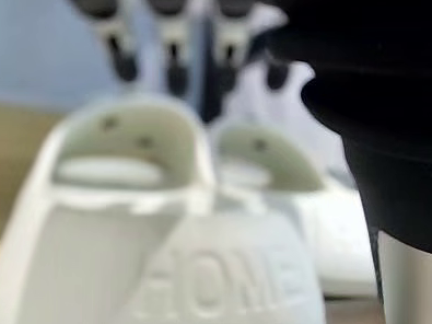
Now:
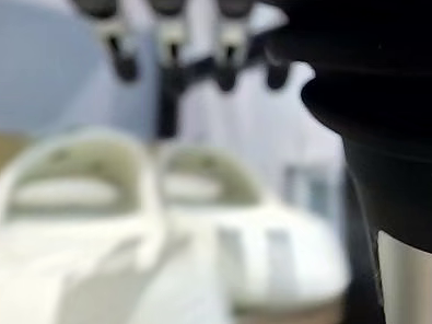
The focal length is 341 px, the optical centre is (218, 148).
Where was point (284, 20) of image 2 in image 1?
on the gripper
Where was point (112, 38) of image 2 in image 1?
on the gripper
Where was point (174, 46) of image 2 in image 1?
on the gripper
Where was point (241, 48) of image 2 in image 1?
on the gripper
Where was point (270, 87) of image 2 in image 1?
on the gripper
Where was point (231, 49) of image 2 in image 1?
on the gripper
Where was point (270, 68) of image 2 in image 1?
on the gripper
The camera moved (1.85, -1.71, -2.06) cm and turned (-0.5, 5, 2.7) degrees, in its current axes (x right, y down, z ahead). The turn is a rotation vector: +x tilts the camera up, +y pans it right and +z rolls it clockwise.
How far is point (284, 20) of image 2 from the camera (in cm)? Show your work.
Match in image 1: it moves with the camera, so can't triangulate
Depth ≈ 7.5 cm
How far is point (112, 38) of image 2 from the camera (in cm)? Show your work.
Match in image 1: it moves with the camera, so can't triangulate
Depth ≈ 14.6 cm
